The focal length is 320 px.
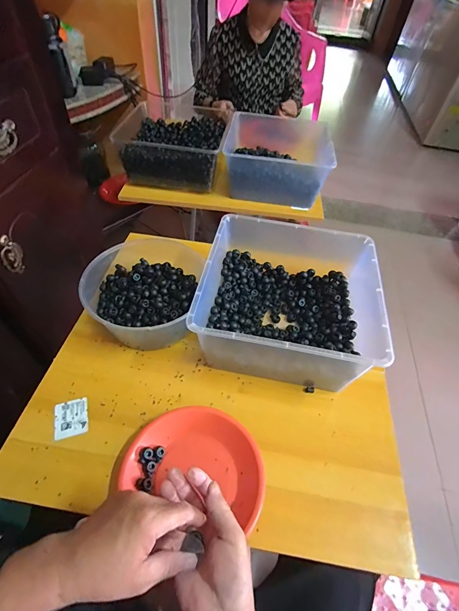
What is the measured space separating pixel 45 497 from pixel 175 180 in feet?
2.597

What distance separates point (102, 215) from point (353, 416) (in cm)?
91.6

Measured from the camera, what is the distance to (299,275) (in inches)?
27.06

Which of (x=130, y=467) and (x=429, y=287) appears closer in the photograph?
(x=130, y=467)

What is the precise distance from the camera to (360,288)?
0.606 meters

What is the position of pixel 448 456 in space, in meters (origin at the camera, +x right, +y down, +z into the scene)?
(0.644, 0.444, 0.937)

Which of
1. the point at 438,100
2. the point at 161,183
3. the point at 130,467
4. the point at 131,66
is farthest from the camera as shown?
the point at 438,100

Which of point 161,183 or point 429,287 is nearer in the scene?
point 161,183

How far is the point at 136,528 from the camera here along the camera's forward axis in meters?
0.304

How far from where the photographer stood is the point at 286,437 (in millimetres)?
515

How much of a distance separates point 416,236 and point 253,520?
1572mm

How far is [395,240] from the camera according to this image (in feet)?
5.024

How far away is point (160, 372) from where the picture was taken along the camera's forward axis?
0.569m

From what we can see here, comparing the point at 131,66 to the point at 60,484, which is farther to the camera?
the point at 131,66

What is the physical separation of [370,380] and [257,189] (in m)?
0.588

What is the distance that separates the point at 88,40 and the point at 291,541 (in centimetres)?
175.2

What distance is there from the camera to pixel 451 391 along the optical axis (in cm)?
108.9

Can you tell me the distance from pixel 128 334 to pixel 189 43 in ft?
8.071

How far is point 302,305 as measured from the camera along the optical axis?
25.82 inches

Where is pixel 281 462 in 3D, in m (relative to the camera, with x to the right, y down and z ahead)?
(0.079, 0.241, 0.489)

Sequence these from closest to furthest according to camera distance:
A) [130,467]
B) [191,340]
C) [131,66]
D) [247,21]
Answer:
[130,467]
[191,340]
[247,21]
[131,66]

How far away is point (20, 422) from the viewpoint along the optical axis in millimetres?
497

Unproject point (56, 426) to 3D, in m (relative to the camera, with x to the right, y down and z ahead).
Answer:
(-0.271, 0.190, 0.498)
